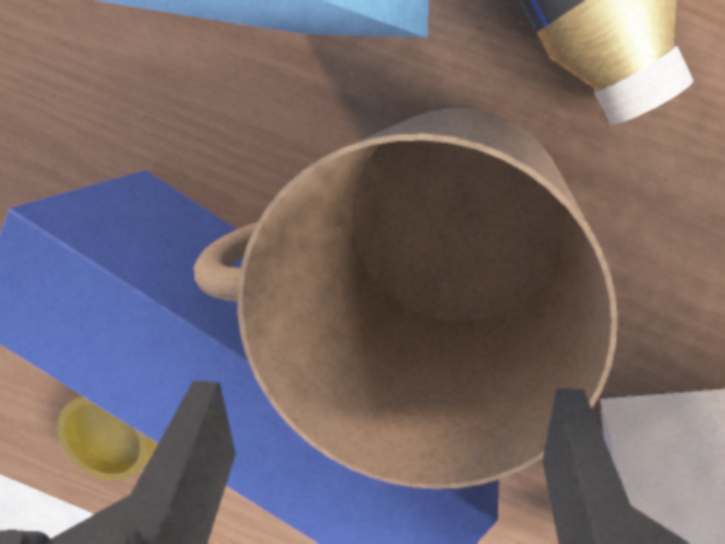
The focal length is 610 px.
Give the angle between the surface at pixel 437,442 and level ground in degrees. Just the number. 90
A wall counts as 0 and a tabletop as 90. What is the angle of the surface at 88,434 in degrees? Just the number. 89
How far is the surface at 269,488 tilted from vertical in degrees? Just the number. 90
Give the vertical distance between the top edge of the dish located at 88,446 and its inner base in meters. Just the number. 0.008
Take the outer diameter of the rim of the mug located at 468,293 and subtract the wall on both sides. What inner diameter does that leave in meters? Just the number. 0.095
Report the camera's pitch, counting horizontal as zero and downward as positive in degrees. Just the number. 67
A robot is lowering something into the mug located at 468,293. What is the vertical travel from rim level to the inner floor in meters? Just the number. 0.114
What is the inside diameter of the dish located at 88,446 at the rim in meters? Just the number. 0.042
